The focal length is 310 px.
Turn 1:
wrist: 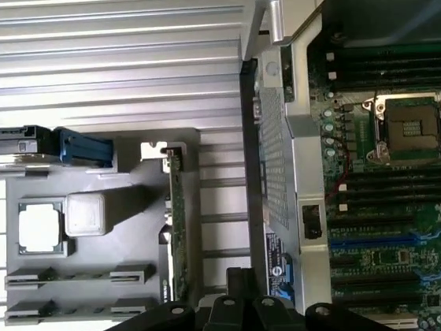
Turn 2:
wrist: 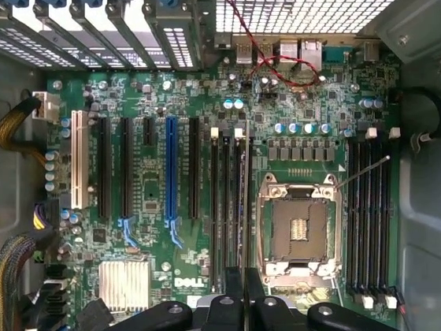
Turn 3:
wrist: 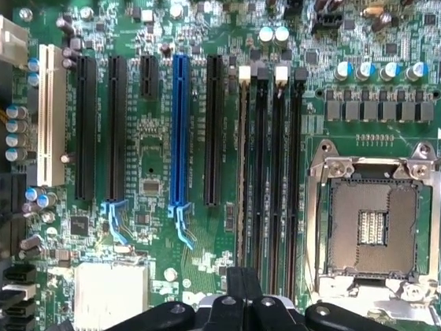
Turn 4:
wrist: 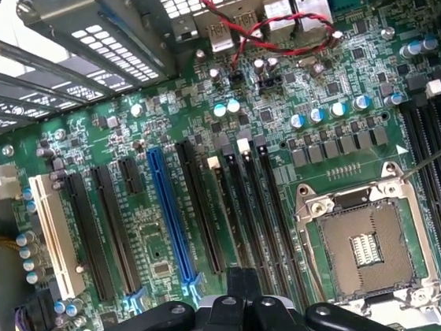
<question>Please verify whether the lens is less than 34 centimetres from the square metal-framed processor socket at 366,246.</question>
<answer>yes</answer>
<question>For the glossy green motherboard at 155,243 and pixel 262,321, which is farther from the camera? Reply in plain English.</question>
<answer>The glossy green motherboard at 155,243 is further away.</answer>
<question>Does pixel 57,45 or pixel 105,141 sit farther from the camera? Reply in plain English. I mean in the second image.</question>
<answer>Looks like pixel 105,141.</answer>
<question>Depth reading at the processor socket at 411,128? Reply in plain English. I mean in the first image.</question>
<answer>Somewhere near 33.4 centimetres.</answer>
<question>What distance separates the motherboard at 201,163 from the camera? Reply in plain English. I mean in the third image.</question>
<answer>19.4 centimetres.</answer>
